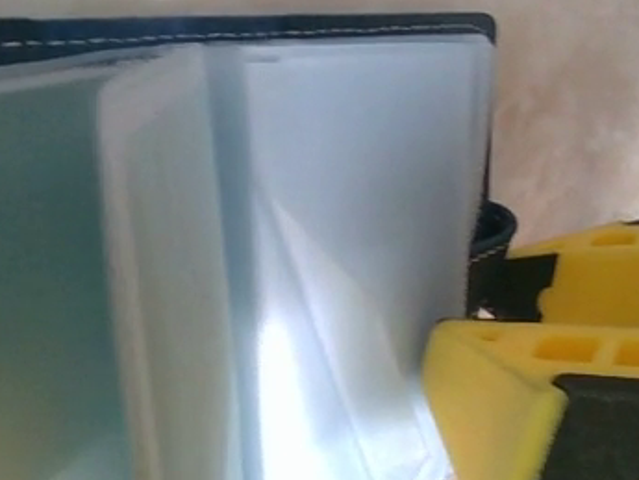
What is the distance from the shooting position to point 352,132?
12.1cm

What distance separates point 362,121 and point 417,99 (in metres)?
0.01

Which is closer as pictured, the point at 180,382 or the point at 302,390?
the point at 180,382

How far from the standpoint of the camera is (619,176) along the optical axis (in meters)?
0.22

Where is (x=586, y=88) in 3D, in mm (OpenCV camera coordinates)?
(72, -41, 199)

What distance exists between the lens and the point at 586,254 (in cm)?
16.7

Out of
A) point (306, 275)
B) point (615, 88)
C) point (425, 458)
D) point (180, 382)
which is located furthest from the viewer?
point (615, 88)

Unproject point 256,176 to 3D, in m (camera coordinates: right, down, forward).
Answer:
(-0.010, -0.009, 0.111)

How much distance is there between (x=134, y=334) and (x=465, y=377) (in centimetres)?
6.9

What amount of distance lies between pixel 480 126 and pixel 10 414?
101 mm

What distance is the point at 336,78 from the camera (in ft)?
0.38

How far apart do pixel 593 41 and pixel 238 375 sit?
0.14 metres

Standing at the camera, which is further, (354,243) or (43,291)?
(354,243)

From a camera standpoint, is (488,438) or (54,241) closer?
(54,241)

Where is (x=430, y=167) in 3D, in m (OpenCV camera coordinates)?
(0.021, -0.013, 0.136)

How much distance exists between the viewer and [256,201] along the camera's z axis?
0.366 feet

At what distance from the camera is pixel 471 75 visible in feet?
0.46

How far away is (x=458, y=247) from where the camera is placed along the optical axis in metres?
0.15

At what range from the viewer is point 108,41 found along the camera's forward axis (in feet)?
0.34

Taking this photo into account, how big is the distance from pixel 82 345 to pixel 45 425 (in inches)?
0.47

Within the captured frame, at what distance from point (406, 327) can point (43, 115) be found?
7.8 cm

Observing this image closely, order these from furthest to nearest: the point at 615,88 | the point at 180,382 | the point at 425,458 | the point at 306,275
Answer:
the point at 615,88, the point at 425,458, the point at 306,275, the point at 180,382

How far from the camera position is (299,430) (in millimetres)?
127
